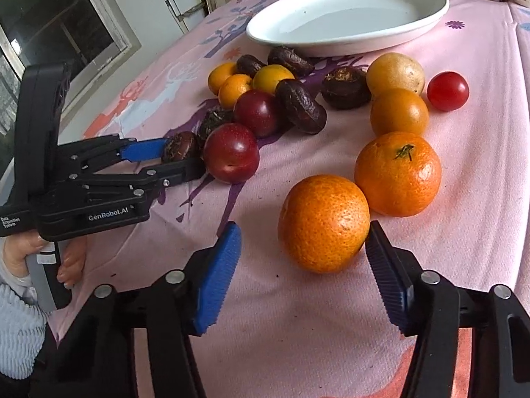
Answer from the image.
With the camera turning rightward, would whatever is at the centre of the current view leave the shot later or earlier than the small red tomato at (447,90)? Earlier.
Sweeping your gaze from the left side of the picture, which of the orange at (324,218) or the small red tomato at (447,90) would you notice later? The small red tomato.
